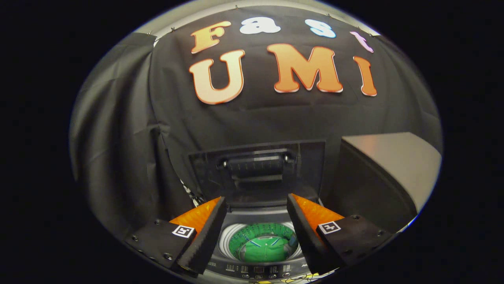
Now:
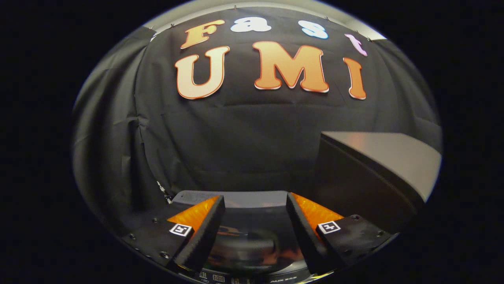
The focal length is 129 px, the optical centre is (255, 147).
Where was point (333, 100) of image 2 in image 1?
[347, 99]
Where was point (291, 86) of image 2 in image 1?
[308, 88]
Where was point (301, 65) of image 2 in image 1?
[316, 66]
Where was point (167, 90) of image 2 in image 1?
[184, 95]
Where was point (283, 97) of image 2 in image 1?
[301, 98]
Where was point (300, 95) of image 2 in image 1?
[317, 96]
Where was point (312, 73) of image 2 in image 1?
[327, 74]
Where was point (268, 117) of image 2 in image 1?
[290, 119]
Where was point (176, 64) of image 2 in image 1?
[191, 70]
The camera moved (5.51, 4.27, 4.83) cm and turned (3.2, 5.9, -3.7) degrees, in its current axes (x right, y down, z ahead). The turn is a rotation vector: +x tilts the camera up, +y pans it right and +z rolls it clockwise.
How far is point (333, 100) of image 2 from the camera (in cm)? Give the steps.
Match in image 1: (347, 99)
Lens distortion: too large to triangulate
Depth ≈ 53.0 cm
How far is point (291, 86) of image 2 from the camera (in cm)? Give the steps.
Match in image 1: (308, 88)
Lens distortion: too large to triangulate
Depth ≈ 51.5 cm
